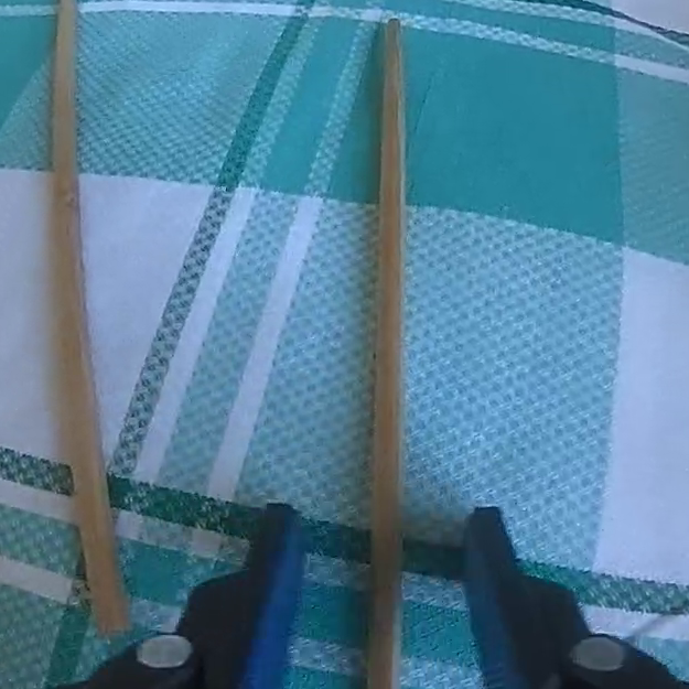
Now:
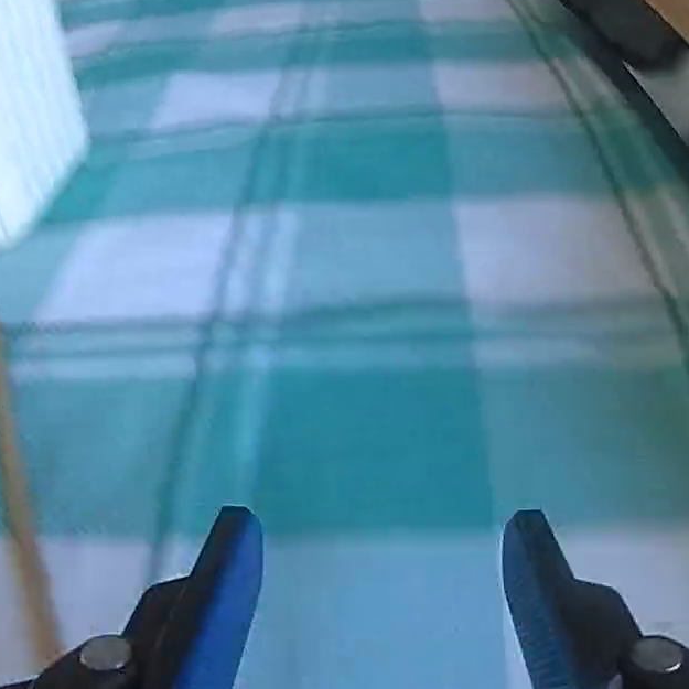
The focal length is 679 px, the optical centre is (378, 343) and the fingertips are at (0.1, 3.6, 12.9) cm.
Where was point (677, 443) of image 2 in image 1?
out of view
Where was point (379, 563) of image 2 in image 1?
[481, 251]
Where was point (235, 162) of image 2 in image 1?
out of view
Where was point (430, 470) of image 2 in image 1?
[553, 159]
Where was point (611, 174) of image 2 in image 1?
out of view
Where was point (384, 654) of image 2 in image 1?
[473, 352]
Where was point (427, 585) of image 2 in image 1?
[533, 288]
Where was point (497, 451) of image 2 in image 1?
[630, 162]
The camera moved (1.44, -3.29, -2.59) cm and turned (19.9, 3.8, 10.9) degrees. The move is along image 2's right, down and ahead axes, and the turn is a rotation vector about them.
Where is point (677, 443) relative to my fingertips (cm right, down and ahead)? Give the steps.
Match in image 1: out of view, so can't triangulate
Estimated depth ≈ 20.4 cm
Right of the camera ≈ 9.7 cm
Down from the camera ≈ 3.3 cm
From the fingertips = (right, down, depth) - fingertips = (9.7, 3.3, 20.4) - (0.1, 3.6, 12.9) = (9.6, -0.3, 7.5) cm
Between the fingers? no
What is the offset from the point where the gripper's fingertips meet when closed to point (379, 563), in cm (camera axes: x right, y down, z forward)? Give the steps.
Match in image 1: (481, 251)
Lens distortion: too large to triangulate
Estimated depth ≈ 18.3 cm
Right of the camera ≈ 0.0 cm
Down from the camera ≈ 6.2 cm
From the fingertips = (right, down, depth) - fingertips = (0.0, 6.2, 18.3) - (0.1, 3.6, 12.9) = (-0.1, 2.6, 5.4) cm
Between the fingers? no
